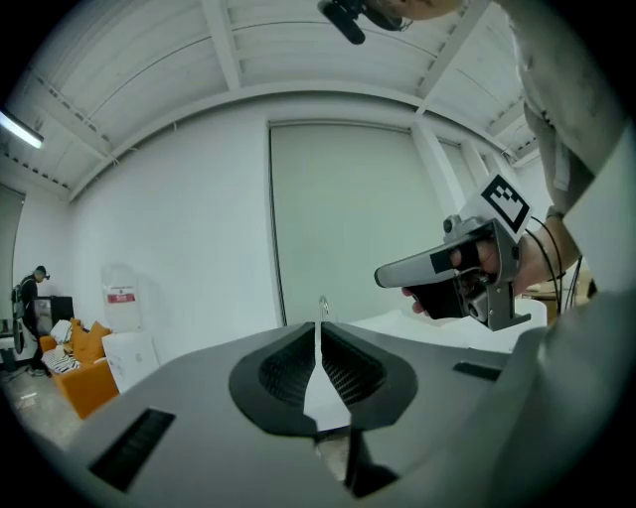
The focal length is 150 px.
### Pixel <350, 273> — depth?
Approximately 104.9 centimetres.

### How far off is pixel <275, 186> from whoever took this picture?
Estimated at 109.0 centimetres.

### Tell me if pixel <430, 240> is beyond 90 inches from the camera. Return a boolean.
False

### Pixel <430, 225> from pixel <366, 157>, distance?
Somewhere around 86.4 centimetres.

